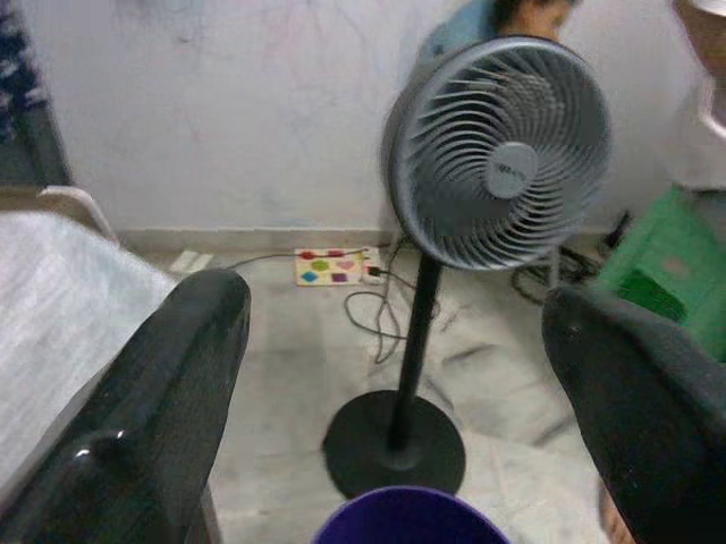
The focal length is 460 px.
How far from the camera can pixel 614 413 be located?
76 millimetres

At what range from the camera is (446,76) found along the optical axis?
0.440 m

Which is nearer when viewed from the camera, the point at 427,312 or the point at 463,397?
the point at 427,312

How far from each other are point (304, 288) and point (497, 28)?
83.0 cm

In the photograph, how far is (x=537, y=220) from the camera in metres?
0.533

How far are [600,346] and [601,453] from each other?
0.062 feet

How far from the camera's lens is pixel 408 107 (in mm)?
457

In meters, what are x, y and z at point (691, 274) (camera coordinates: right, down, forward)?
(0.617, 0.003, 0.869)

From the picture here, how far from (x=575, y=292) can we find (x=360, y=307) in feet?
3.946

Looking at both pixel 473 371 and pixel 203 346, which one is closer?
pixel 203 346

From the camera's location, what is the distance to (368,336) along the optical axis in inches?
47.52

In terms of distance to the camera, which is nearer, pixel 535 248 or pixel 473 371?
pixel 535 248

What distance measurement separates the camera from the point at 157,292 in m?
0.275

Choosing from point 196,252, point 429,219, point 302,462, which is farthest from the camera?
point 196,252

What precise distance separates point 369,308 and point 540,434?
531 mm

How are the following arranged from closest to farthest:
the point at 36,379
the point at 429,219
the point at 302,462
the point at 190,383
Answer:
the point at 190,383, the point at 36,379, the point at 429,219, the point at 302,462

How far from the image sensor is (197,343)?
0.069 m

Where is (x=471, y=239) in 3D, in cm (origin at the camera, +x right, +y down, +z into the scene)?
(12.2, -3.9, 53.3)

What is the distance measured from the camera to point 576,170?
1.699ft

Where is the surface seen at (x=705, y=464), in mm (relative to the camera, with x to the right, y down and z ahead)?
(43, 24, 58)

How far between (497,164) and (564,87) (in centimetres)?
10.2

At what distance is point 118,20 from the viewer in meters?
1.064

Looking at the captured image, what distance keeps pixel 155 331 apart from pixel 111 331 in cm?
18.8
